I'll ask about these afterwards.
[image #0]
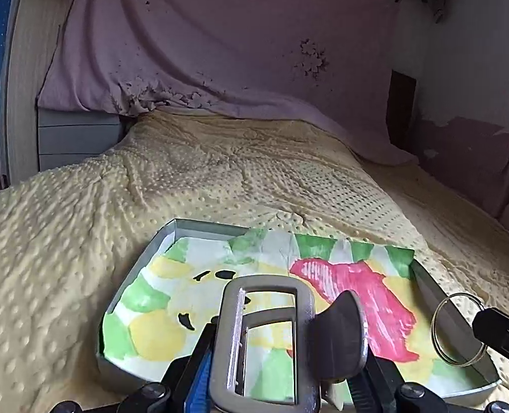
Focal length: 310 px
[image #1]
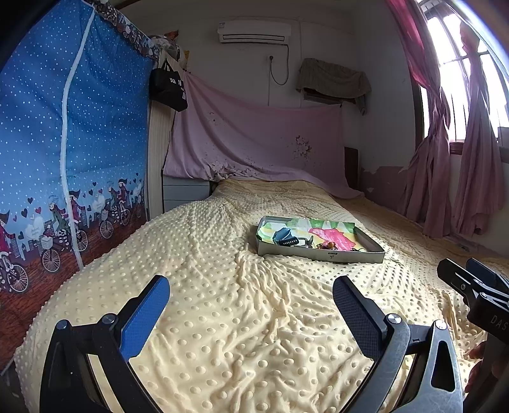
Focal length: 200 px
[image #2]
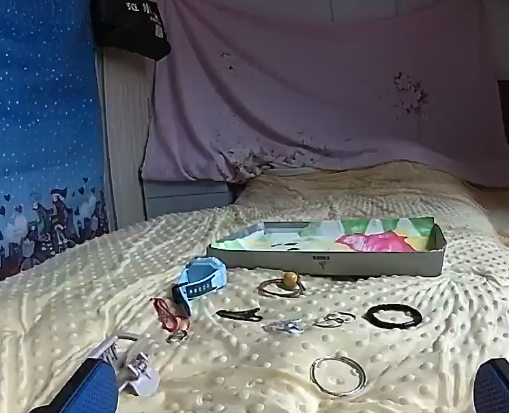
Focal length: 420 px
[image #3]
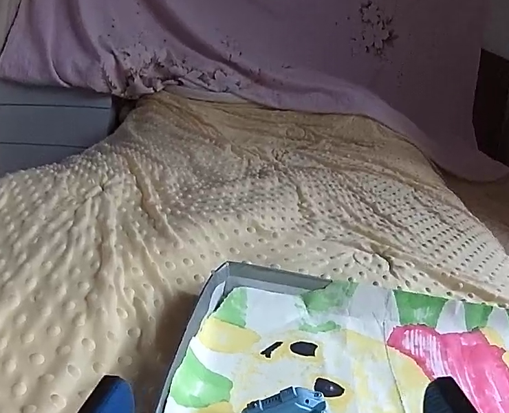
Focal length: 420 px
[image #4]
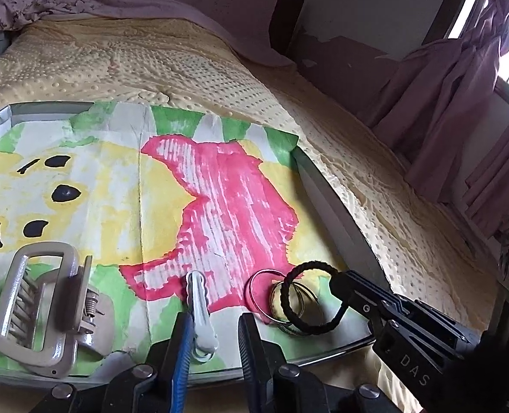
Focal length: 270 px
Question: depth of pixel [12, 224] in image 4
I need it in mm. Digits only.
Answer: 123

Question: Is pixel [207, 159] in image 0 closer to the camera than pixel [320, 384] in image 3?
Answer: No.

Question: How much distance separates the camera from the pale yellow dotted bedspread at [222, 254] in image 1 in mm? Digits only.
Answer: 431

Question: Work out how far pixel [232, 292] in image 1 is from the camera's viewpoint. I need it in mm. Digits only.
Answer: 305

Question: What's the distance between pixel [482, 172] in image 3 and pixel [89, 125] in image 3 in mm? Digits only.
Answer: 1277

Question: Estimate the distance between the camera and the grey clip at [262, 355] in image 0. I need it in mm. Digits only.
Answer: 241

